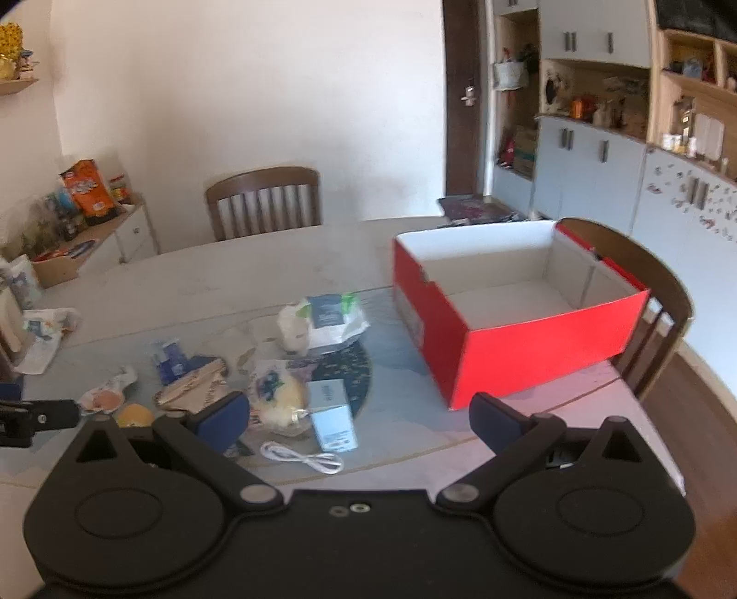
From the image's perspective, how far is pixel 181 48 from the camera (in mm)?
858

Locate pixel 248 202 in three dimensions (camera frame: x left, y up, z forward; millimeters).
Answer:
(458, 457, 1289)

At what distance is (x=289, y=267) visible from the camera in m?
0.621

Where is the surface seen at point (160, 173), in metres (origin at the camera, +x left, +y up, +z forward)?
(0.812, 0.574, 1.128)

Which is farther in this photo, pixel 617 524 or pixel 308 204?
pixel 308 204

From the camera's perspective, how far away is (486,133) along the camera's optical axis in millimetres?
2711

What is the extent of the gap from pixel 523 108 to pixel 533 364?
299.1 centimetres

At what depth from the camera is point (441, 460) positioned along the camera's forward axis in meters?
0.301

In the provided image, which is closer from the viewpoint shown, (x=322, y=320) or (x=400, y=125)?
(x=322, y=320)

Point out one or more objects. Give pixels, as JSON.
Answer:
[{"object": "red box", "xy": [520, 318]}]

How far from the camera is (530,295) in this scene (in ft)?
1.670

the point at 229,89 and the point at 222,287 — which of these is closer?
the point at 222,287

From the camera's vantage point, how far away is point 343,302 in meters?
0.437

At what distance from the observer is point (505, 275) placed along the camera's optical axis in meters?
0.527

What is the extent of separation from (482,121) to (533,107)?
58.2 centimetres

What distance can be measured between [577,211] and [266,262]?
2242mm

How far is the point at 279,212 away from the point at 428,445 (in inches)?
48.46

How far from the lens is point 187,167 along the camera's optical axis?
115.1 centimetres
